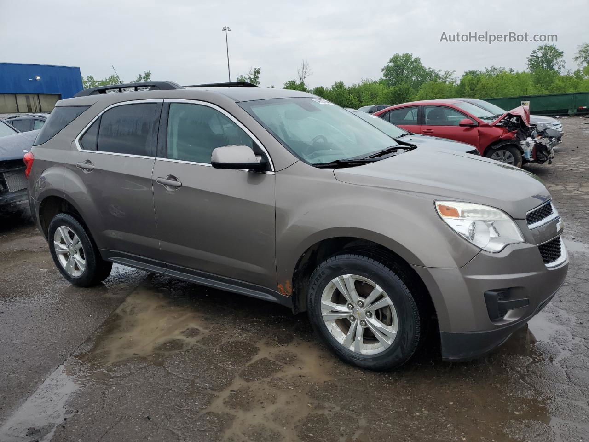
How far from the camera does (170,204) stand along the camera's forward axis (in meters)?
3.66

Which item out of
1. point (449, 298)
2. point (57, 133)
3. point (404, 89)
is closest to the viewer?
point (449, 298)

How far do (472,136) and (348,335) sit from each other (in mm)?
7703

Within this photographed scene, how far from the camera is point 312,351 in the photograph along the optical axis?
132 inches

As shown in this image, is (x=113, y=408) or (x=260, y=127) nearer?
(x=113, y=408)

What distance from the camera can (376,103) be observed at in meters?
53.7

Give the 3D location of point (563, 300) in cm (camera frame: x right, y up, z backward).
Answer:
(222, -65, -397)

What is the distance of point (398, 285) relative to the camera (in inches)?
108

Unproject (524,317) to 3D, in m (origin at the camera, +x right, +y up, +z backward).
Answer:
(1.29, -0.54, -2.71)

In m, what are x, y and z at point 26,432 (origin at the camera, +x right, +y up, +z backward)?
(-1.46, -1.15, -2.64)

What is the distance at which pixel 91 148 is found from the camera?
424 cm

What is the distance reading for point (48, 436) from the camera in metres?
2.59

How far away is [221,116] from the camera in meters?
3.51

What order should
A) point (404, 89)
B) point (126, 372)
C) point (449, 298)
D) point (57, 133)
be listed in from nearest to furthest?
1. point (449, 298)
2. point (126, 372)
3. point (57, 133)
4. point (404, 89)

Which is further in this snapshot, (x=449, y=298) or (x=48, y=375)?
(x=48, y=375)

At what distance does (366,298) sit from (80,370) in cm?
198

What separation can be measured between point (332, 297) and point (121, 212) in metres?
1.99

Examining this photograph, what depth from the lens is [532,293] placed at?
268 centimetres

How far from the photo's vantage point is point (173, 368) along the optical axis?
10.5 ft

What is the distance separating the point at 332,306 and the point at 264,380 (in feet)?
2.06

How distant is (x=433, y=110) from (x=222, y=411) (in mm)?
8855

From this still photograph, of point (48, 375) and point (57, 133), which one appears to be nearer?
point (48, 375)

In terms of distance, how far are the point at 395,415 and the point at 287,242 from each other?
3.96 ft
